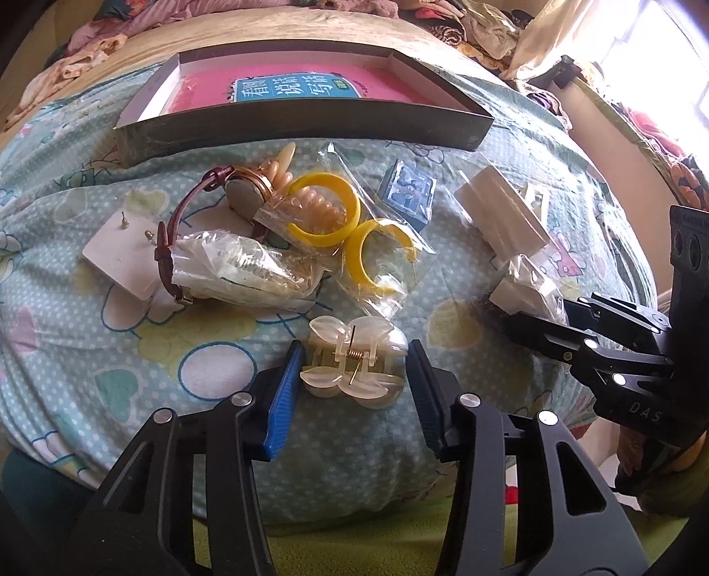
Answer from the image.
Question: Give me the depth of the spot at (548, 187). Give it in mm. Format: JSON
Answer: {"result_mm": 235}

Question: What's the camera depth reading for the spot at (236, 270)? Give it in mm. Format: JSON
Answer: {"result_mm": 92}

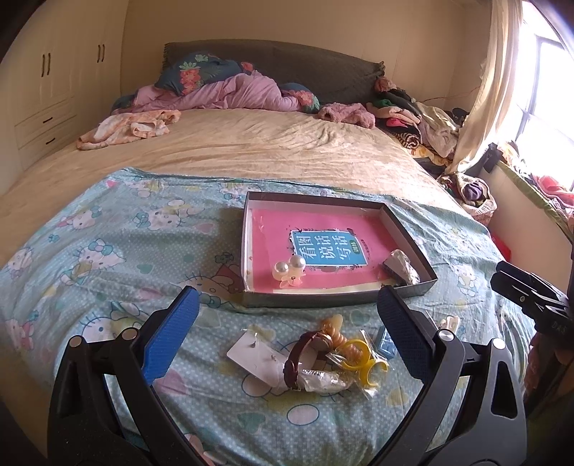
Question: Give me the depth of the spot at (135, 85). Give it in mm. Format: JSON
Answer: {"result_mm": 1729}

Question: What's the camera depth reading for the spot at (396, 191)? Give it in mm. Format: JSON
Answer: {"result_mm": 630}

